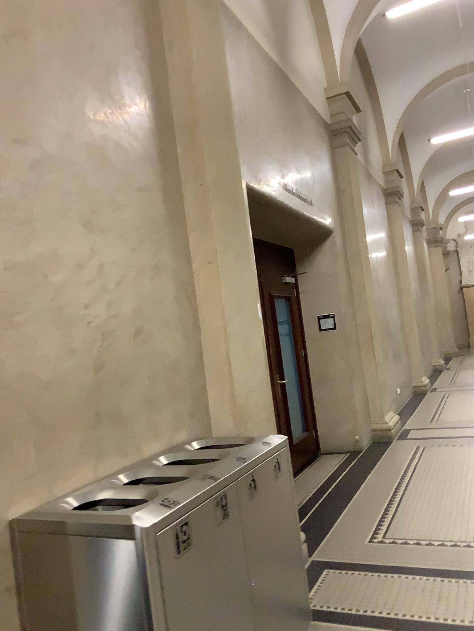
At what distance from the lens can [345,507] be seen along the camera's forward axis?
4.34 metres

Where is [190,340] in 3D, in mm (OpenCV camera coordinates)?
(-278, 154, 3053)

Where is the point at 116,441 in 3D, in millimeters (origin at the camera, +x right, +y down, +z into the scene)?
(-547, 573, 2359)

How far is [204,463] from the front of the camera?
2.23 meters

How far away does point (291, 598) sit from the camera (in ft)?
7.75

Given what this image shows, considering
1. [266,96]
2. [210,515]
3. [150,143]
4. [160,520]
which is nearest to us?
[160,520]

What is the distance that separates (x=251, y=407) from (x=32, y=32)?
7.28 feet

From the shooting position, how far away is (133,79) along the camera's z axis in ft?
9.43

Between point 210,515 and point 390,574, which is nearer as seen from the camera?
point 210,515

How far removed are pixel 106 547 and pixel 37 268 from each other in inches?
42.5

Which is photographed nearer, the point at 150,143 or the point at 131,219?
the point at 131,219

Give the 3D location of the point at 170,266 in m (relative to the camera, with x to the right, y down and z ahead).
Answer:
(-0.38, -0.27, 2.97)

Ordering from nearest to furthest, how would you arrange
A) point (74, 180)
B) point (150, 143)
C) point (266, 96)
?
1. point (74, 180)
2. point (150, 143)
3. point (266, 96)

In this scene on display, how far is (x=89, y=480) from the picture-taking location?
7.07ft

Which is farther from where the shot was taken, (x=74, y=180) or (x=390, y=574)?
(x=390, y=574)

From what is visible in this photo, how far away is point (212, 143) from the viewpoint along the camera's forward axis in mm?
3223

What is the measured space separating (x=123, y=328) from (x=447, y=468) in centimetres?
381

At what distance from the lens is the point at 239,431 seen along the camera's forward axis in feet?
10.2

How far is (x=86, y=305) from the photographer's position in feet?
7.54

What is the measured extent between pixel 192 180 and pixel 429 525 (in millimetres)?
2908

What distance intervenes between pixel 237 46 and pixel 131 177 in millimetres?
2381

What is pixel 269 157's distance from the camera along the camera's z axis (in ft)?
15.6

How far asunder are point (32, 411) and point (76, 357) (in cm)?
32
